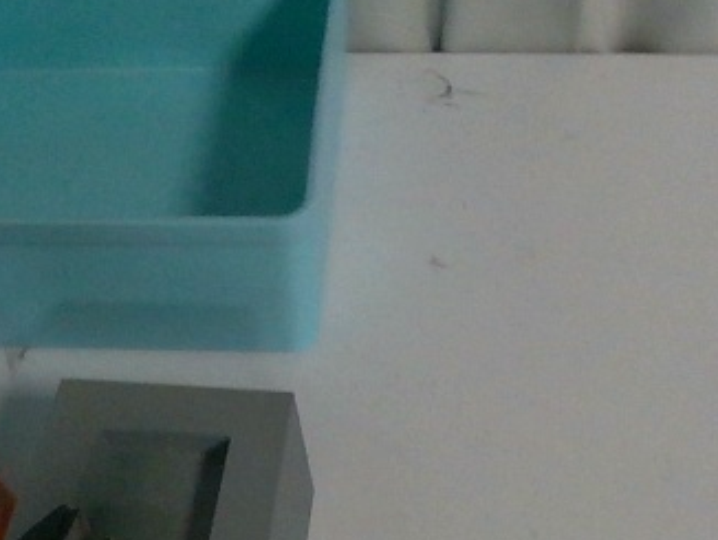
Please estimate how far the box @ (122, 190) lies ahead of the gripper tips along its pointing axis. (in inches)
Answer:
14.9 in along the approach axis.
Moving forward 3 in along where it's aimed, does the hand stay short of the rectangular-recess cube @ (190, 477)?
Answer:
Yep
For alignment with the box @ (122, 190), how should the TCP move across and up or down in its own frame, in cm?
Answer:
The sideways and vertical offset from the gripper's axis to the box @ (122, 190) is 12.7 cm to the left and 11.2 cm down.
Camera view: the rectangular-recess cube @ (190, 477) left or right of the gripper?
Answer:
Left, as far as I can tell.
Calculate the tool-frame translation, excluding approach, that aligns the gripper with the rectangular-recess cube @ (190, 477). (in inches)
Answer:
Go 2.3 in to the left and 4.9 in down.
